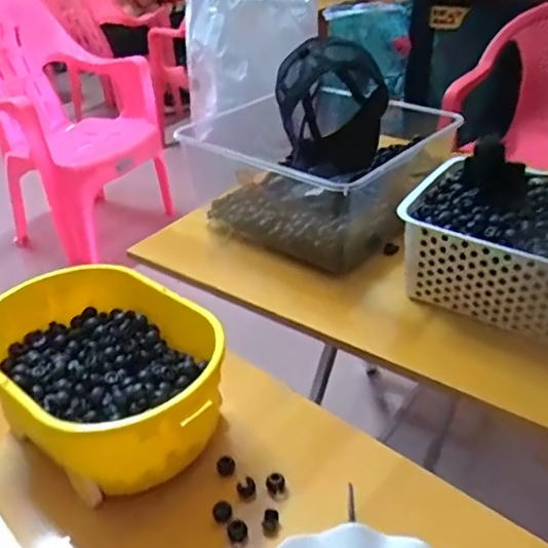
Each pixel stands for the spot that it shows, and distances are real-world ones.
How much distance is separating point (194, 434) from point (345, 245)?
375 mm

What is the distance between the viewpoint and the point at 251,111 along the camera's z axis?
1.630m

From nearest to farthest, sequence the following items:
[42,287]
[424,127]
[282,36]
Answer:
[42,287]
[424,127]
[282,36]

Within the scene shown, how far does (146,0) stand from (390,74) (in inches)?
55.04

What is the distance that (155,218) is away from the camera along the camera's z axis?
6.753 ft

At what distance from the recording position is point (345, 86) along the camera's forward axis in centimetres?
79.0

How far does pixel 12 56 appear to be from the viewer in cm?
177.9

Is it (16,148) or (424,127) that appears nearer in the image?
(424,127)

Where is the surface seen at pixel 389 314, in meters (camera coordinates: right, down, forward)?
(0.137, 0.048, 0.691)

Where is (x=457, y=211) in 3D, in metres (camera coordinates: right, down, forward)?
(0.206, -0.070, 0.656)

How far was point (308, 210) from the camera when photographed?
80.0 centimetres

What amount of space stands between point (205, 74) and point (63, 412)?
132.6cm

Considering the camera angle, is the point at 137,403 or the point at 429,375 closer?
the point at 137,403

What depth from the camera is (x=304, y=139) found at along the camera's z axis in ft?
2.831

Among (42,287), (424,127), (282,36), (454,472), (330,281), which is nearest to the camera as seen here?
(42,287)

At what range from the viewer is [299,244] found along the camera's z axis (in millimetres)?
747

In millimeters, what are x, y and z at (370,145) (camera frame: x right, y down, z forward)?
(140, -186, 840)

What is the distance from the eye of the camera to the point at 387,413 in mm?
1287

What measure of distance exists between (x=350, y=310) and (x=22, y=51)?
1.575m

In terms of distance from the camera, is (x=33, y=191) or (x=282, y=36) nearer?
(x=282, y=36)

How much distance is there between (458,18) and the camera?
1803 millimetres

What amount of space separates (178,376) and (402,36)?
4.671ft

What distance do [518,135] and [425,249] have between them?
1.389m
